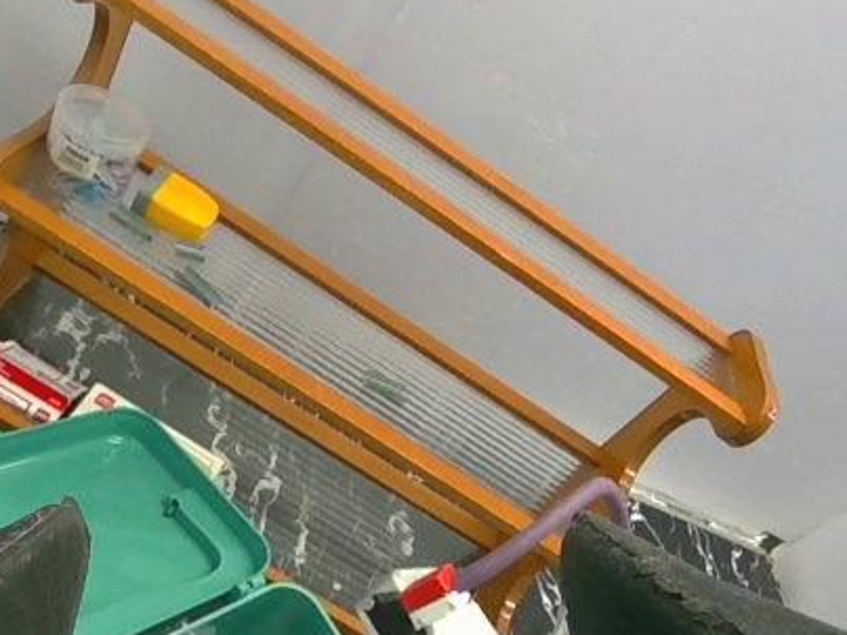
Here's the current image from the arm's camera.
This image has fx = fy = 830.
Operator: Quick check: if the gripper pushes 0.09 m straight ahead, do the fingertips stop short of the teal tray @ (x=179, y=551)? True or false?
Robot: True
Operator: With the gripper held fixed, is a leftward move what the teal tray @ (x=179, y=551) needs to line up with it? True or false?
Robot: False
